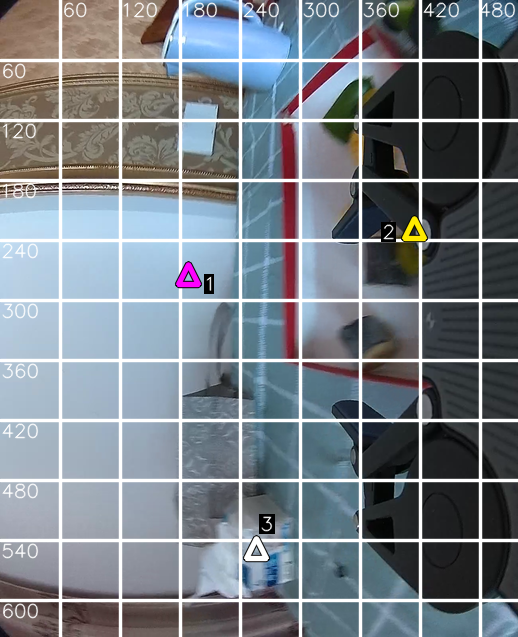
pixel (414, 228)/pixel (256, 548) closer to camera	pixel (414, 228)
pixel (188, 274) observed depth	29 inches
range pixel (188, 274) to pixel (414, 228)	28 inches
